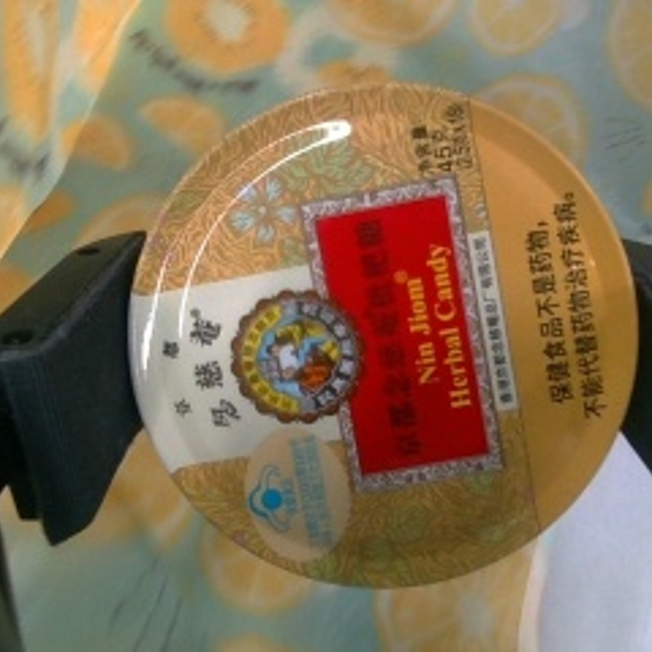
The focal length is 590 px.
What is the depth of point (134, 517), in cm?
16.2
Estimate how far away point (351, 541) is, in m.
0.08
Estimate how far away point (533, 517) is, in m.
0.08
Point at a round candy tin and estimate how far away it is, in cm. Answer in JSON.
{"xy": [387, 316], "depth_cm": 7.4}
